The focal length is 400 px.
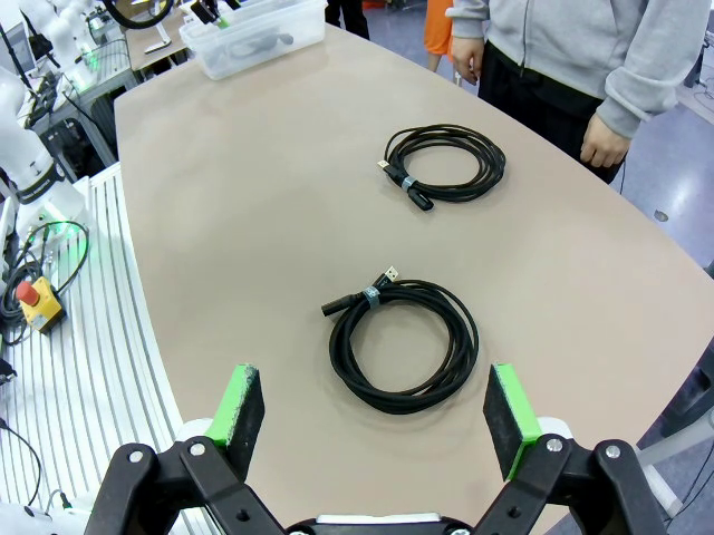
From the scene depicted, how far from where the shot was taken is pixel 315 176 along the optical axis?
0.536 metres

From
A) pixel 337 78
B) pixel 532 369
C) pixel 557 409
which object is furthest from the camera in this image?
pixel 337 78

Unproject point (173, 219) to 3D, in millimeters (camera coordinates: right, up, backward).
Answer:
(-265, 87, -523)

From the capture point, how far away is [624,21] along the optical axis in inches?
17.94

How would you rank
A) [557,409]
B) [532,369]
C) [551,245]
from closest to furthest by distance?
1. [557,409]
2. [532,369]
3. [551,245]

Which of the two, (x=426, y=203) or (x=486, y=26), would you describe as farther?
(x=486, y=26)

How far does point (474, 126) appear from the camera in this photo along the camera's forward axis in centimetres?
57.1

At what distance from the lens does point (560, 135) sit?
2.295ft

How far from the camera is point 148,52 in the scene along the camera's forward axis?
153.1cm

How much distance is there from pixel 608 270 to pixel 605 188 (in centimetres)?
14.5

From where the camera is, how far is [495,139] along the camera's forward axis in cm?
54.8

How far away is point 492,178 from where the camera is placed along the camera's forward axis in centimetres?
47.8

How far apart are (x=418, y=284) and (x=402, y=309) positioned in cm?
3.0

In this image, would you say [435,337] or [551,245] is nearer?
[435,337]

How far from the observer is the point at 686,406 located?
95.1 cm

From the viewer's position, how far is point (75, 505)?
40.8cm

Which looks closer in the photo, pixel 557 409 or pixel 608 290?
pixel 557 409

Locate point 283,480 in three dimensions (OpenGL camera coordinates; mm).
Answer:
(-66, -174, -313)

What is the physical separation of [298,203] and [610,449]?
46.8 centimetres

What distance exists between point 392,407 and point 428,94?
53.7cm

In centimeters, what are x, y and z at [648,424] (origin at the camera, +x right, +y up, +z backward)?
(27.6, -13.8, -29.5)

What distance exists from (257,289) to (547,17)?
2.191 feet

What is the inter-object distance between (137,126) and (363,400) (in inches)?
29.41
